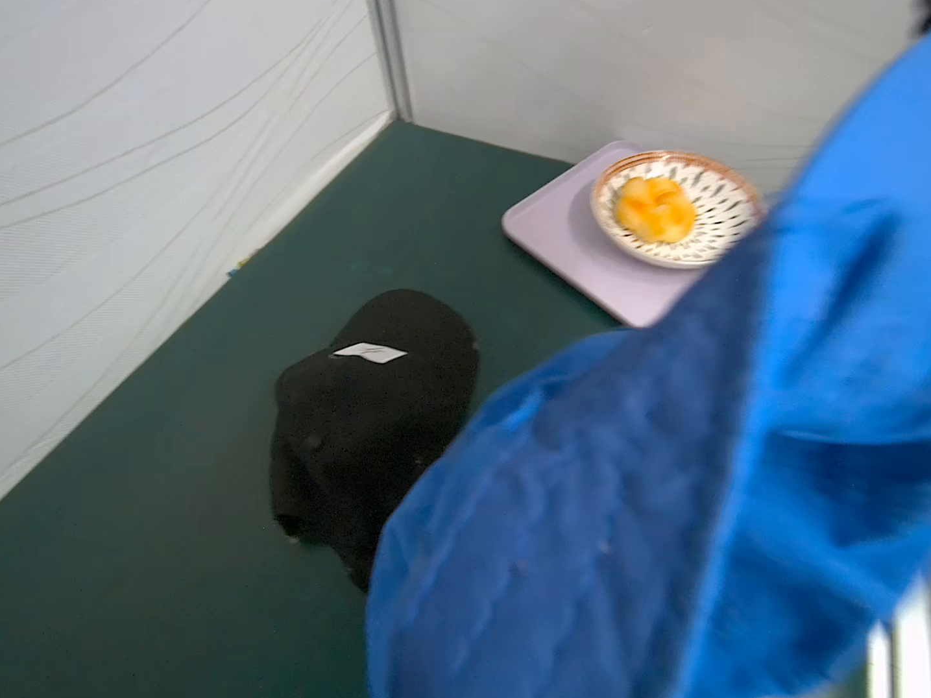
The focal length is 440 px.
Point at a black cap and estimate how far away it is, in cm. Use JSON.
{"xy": [374, 399], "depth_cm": 35.3}
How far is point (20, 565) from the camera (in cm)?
36.8
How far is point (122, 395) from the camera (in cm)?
45.6
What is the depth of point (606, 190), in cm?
56.3
